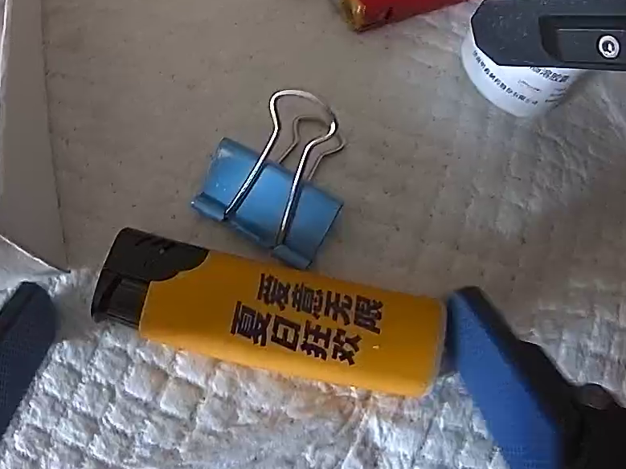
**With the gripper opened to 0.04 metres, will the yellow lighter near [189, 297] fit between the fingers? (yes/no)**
Yes.

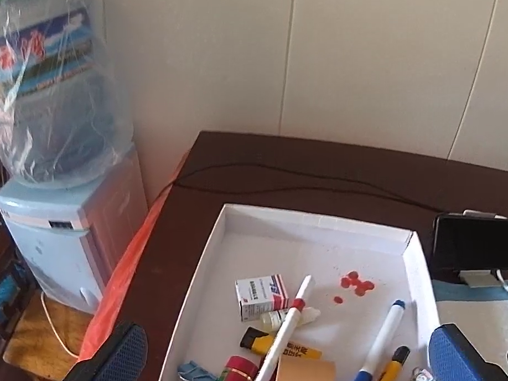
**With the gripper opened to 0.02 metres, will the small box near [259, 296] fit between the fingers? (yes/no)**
No.

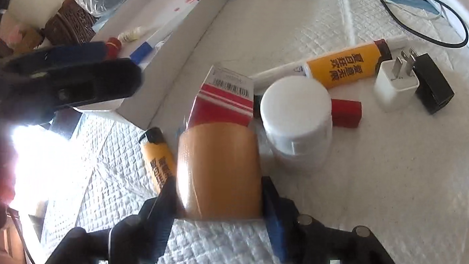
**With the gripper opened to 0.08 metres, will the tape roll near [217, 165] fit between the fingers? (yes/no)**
Yes.

